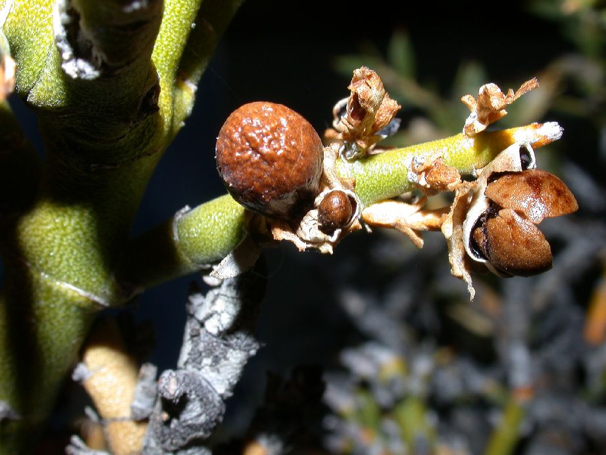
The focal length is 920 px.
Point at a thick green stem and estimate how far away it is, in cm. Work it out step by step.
Location: (369, 189)
Edge pixels: (122, 265), (547, 124)
Span in the image = √((547 − 122)² + (265 − 124)²) = 448 px
Physical span ≈ 3.4 cm
Depth = focal length × physical span ÷ span in the image = 920 × 3.4 ÷ 448 = 7.0 cm
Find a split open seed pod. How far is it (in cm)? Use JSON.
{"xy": [514, 213], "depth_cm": 6.2}
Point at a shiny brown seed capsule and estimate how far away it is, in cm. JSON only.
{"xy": [270, 159], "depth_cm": 6.1}
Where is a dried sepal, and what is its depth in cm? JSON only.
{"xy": [456, 236], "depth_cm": 6.7}
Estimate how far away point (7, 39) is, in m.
0.064
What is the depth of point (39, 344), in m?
0.080
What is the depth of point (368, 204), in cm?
7.0
